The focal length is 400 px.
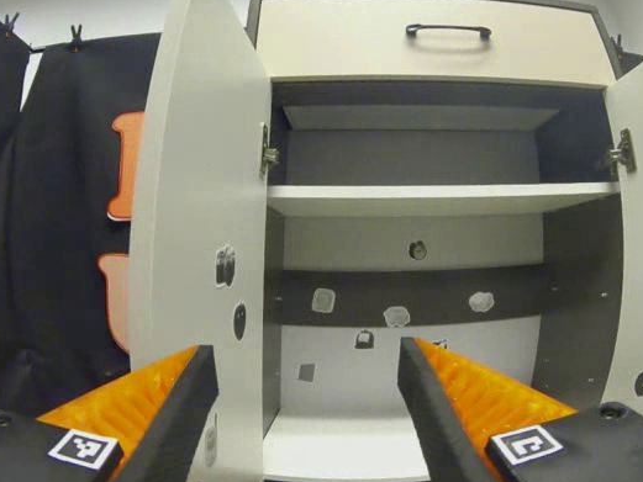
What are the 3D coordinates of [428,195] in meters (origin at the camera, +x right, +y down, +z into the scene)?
(0.112, -0.051, 0.398)

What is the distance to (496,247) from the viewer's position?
63.7 cm

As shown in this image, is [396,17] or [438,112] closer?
[396,17]

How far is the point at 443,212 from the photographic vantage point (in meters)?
0.555

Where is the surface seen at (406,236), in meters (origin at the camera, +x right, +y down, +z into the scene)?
(0.141, -0.006, 0.646)

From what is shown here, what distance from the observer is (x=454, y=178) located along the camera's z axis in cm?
63.2

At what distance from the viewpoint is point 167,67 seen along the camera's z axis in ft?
0.583

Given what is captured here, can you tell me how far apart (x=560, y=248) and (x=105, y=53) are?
3.866ft

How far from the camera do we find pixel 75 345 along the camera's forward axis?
2.601ft

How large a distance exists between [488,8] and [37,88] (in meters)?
1.055

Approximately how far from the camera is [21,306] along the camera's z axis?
0.725 meters

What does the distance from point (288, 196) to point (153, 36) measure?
0.817 meters

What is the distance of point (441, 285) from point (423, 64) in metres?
0.409

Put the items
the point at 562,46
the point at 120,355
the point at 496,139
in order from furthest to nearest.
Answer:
the point at 120,355, the point at 496,139, the point at 562,46

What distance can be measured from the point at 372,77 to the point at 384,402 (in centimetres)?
60.8

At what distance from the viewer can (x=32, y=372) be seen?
2.399ft

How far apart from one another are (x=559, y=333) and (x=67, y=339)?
102.0 centimetres

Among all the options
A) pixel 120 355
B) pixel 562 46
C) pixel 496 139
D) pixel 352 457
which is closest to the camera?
pixel 562 46

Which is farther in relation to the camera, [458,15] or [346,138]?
[346,138]

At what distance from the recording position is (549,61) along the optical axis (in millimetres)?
381

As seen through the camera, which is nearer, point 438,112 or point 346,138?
point 438,112

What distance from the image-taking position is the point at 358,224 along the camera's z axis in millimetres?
653

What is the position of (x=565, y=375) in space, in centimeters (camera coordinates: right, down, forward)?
(40.2, 27.9, 53.6)
